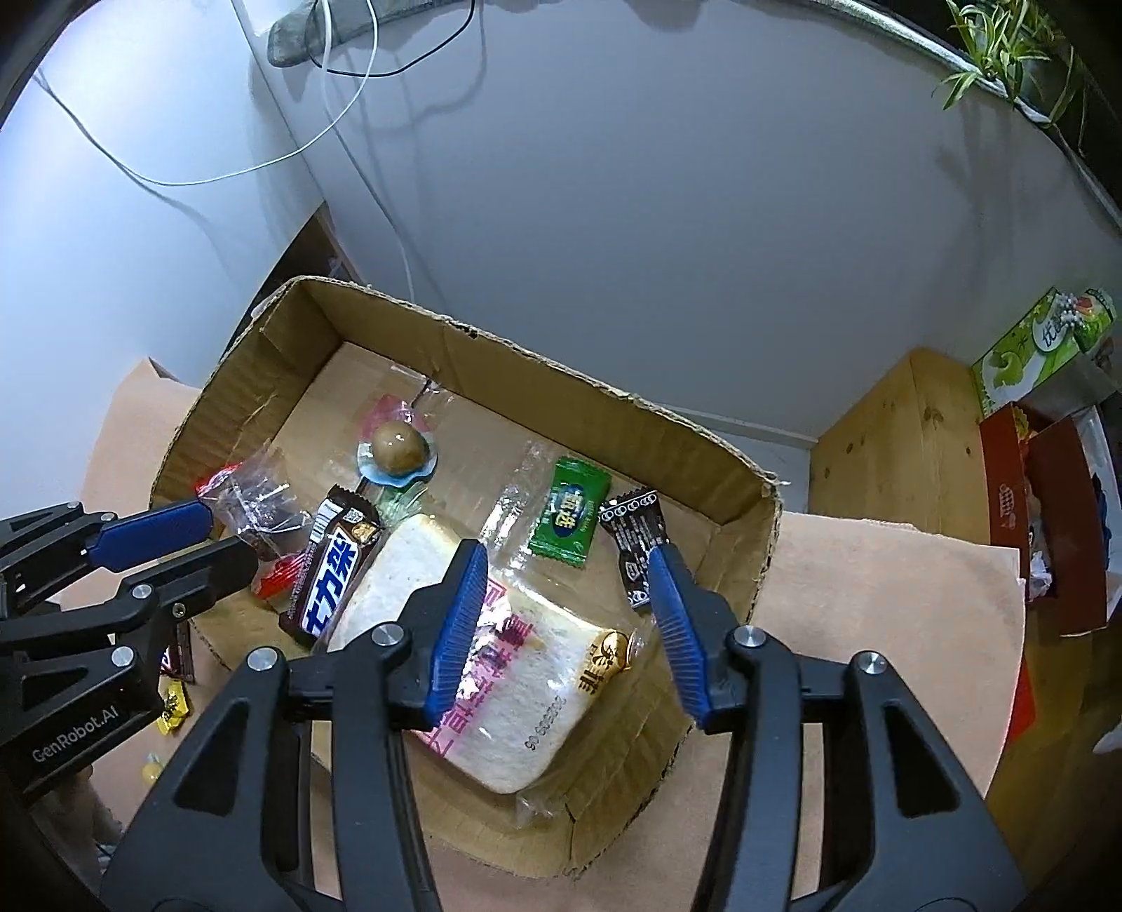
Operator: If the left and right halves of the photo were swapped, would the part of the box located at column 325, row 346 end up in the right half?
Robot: yes
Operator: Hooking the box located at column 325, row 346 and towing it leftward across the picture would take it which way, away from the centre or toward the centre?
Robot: away from the centre
